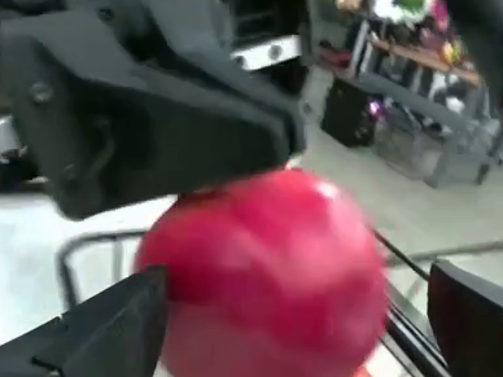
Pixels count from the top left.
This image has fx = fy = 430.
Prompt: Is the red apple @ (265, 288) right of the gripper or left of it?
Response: left

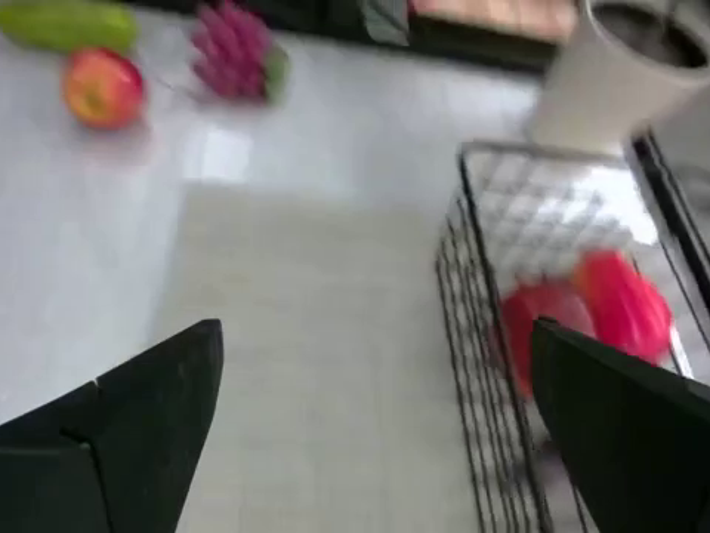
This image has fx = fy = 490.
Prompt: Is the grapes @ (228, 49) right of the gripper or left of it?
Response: left

